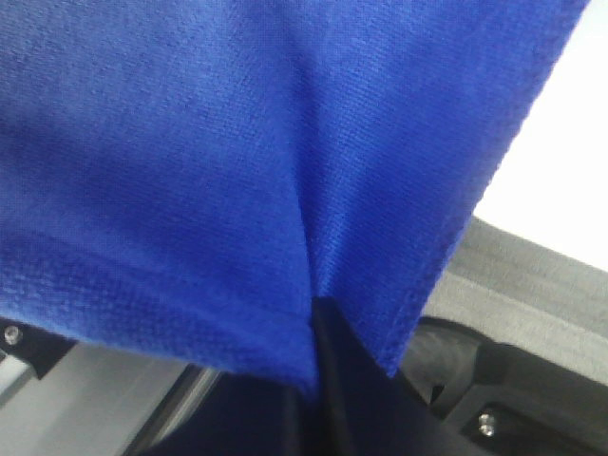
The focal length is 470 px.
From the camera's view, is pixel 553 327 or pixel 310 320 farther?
pixel 553 327

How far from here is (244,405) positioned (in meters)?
0.073

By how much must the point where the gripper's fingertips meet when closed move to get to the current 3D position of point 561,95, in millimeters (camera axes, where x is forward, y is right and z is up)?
(54, 93, 74)

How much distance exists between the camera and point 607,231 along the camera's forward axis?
0.199 metres

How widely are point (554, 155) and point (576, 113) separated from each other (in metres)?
0.019

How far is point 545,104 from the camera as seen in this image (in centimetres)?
17.8

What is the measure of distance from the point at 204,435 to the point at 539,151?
0.174 meters

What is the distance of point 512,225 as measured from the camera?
21.6 cm

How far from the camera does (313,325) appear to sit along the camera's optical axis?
102 mm

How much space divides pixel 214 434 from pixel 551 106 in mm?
169

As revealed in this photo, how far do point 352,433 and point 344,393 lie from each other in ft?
0.039

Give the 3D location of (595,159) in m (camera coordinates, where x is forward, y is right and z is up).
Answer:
(0.184, 0.111, 0.020)

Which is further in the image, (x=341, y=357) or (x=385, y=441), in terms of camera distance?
(x=341, y=357)

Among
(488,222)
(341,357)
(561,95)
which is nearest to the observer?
(341,357)

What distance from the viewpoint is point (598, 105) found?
6.77 inches

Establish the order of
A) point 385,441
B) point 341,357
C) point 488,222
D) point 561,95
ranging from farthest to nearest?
point 488,222 > point 561,95 > point 341,357 > point 385,441

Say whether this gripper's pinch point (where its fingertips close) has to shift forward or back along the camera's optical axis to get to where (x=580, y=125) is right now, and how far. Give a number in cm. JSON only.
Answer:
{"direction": "forward", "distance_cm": 5.8}

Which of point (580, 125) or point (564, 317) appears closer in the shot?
point (580, 125)

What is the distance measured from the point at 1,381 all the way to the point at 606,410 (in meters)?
0.343

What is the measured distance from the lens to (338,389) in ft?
0.255

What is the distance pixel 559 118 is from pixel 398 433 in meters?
0.156

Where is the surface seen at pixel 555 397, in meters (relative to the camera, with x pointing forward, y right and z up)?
(0.187, 0.098, -0.073)

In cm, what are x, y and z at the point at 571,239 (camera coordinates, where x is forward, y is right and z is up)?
(20.9, 11.6, -1.2)

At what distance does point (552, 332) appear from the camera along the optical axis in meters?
0.243

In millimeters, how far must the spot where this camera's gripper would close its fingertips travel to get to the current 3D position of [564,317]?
171

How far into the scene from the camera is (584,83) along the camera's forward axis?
16.9cm
